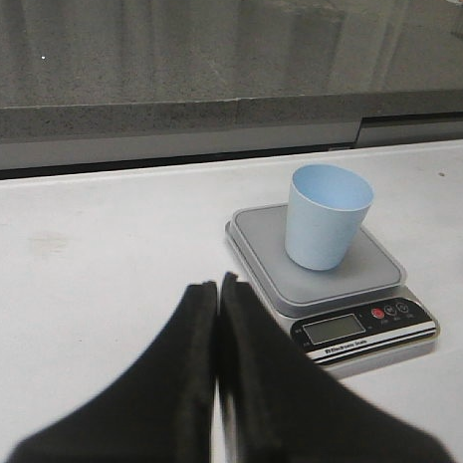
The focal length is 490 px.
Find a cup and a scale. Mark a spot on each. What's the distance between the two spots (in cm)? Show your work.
Cup: pixel (331, 198), depth ≈ 47.7 cm
Scale: pixel (352, 316), depth ≈ 44.9 cm
Gap across the image ≈ 10.9 cm
Depth gap = 47.7 - 44.9 = 2.8 cm
Distance = sqrt(gap across the image^2 + depth gap^2) = sqrt(10.9^2 + 2.8^2) = 11.3 cm
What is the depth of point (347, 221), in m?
0.42
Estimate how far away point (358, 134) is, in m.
0.76
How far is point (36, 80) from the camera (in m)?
0.62
